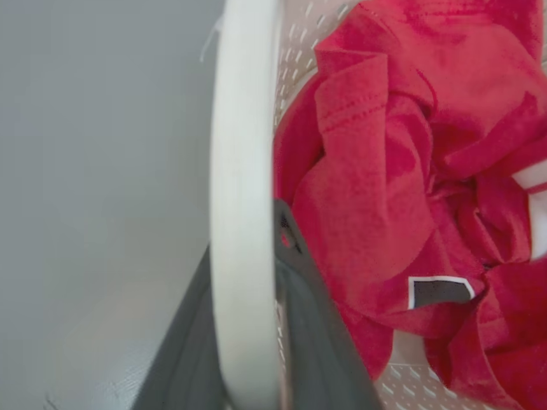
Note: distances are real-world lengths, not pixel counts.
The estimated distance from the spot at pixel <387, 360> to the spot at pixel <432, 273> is 5.5 centimetres.
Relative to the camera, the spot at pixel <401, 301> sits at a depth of 14.6 centimetres.
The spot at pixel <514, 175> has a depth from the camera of 14.6 centimetres.
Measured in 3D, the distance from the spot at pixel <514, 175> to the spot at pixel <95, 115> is 24.4 centimetres.
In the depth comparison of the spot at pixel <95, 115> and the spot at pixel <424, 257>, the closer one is the spot at pixel <424, 257>.
